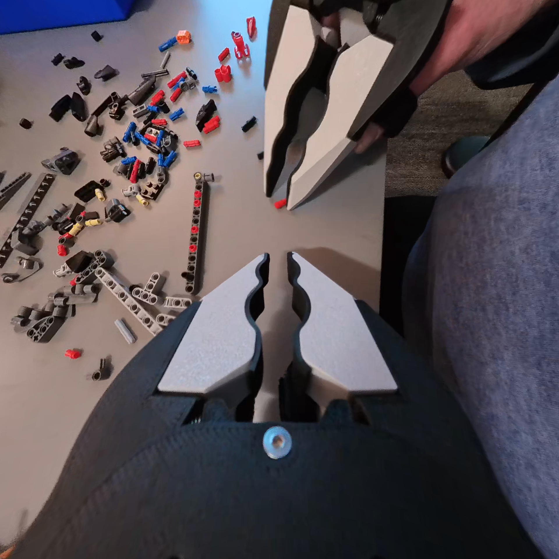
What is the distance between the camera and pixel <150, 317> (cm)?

17.1 cm

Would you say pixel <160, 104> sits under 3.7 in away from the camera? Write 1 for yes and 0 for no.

0

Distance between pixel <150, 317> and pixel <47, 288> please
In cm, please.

11.3 cm

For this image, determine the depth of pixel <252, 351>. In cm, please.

7.4 cm

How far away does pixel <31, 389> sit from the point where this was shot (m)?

0.178 m

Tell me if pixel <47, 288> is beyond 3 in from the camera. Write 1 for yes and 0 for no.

1

